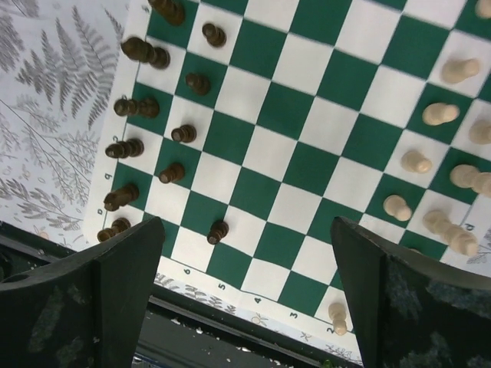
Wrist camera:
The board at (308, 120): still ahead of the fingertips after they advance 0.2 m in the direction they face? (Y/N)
N
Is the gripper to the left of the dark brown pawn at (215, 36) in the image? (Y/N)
N
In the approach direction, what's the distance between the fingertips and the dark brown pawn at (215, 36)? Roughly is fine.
About 15 cm.
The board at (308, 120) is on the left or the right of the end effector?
From what I can see, right.
